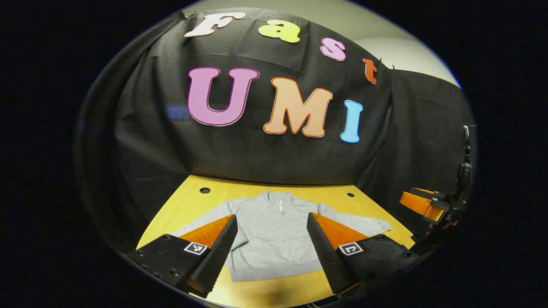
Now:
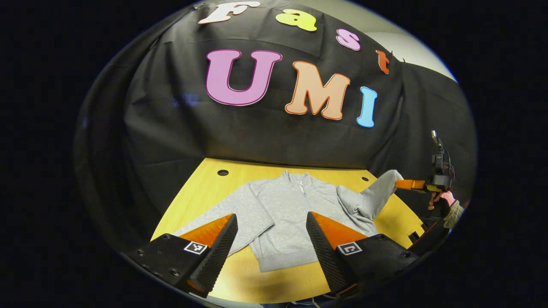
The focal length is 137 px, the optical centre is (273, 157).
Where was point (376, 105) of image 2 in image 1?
[361, 119]
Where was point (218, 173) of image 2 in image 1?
[200, 190]
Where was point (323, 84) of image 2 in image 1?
[304, 101]
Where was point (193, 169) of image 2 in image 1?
[177, 186]
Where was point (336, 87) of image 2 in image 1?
[317, 103]
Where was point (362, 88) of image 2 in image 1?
[346, 101]
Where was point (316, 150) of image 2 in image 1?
[297, 168]
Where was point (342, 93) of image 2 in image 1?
[324, 108]
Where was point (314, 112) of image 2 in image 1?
[294, 130]
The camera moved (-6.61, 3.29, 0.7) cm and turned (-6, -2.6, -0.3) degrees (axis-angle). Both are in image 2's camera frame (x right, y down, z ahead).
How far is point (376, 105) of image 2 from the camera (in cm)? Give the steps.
In image 1: (361, 119)
Lens distortion: too large to triangulate
Depth by eye ≈ 59.8 cm
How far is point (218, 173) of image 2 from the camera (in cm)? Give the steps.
In image 1: (200, 190)
Lens distortion: too large to triangulate
Depth by eye ≈ 56.7 cm
